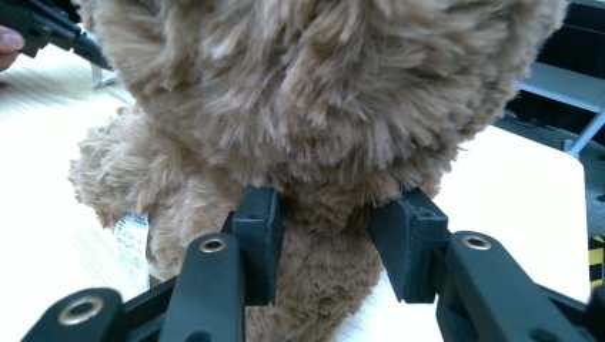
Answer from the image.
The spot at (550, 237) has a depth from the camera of 11.2 inches.
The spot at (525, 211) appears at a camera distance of 12.0 inches.
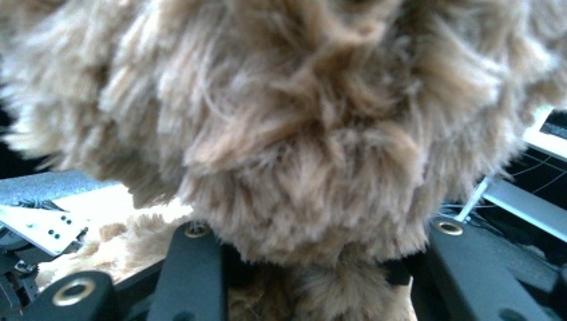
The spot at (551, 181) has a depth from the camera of 62.2 inches.
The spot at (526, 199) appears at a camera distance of 61.3 inches.
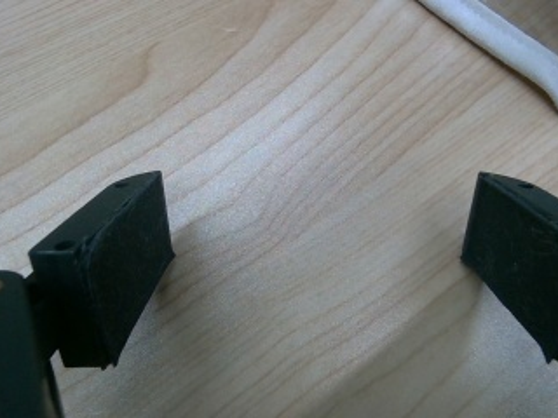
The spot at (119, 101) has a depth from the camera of 4.9 inches.
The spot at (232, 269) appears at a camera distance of 4.0 inches.
